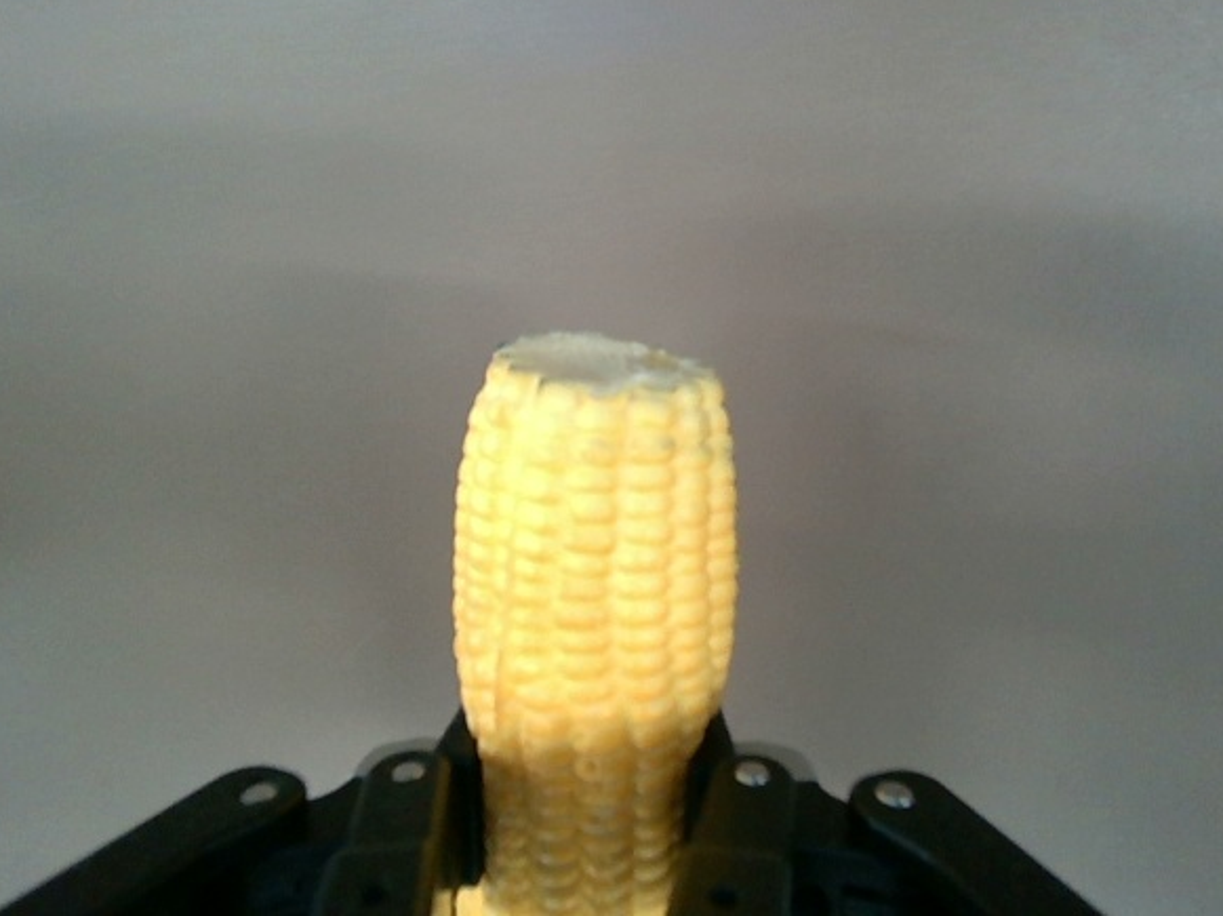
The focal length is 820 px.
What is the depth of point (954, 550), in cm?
25.0
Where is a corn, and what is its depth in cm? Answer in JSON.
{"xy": [596, 474], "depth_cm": 10.9}
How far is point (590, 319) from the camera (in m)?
0.234
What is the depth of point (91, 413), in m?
0.257
